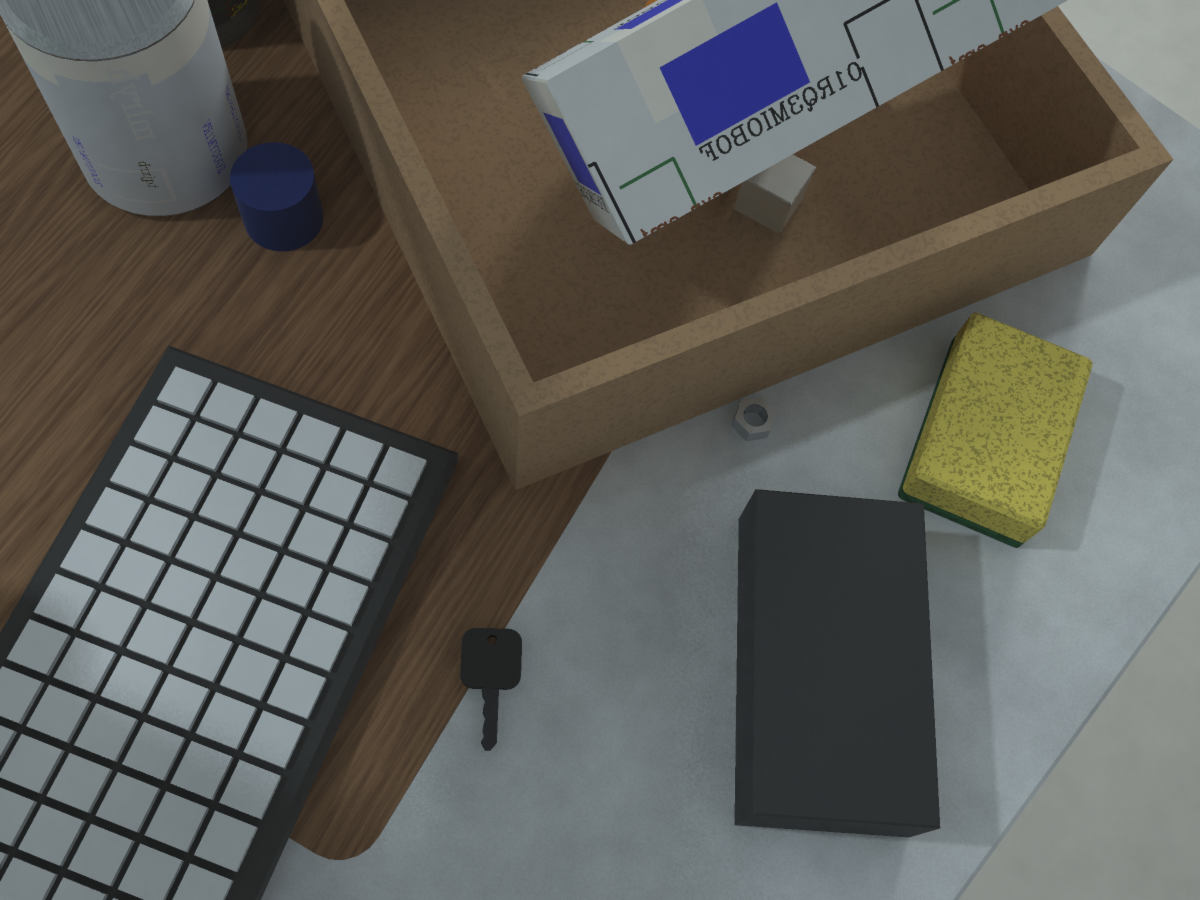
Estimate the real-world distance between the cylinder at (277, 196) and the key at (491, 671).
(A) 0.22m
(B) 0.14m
A
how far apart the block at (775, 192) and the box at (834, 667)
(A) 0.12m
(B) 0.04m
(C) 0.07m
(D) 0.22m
D
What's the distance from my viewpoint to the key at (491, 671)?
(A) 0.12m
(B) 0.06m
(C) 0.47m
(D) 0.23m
C
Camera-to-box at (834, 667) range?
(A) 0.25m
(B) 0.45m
B
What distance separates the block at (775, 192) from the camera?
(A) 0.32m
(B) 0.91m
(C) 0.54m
C
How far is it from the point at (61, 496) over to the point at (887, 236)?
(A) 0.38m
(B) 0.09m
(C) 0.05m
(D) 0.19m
A
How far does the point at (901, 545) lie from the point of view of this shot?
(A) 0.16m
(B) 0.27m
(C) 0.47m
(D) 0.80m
C
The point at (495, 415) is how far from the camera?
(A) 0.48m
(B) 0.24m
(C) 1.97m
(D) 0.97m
A
